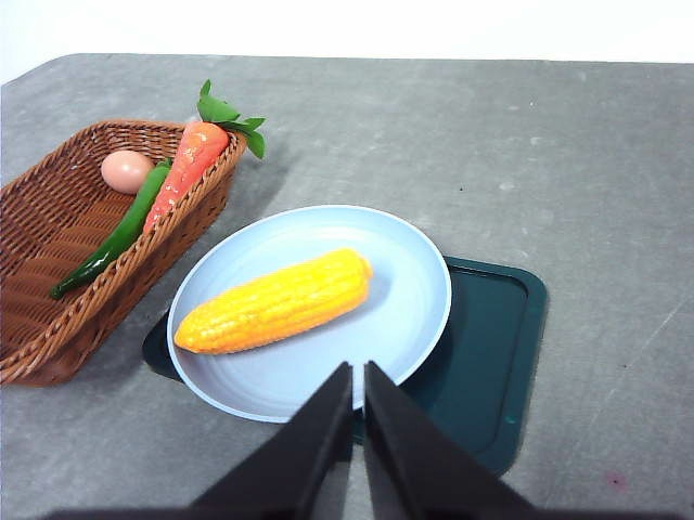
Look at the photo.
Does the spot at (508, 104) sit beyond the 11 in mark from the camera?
Yes.
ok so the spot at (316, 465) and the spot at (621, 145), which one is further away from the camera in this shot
The spot at (621, 145).
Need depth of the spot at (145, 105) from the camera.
Around 26.9 in.
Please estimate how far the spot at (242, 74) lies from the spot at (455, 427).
Around 24.2 in.
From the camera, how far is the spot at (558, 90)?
Around 22.3 in.
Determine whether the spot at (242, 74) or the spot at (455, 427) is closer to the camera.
The spot at (455, 427).
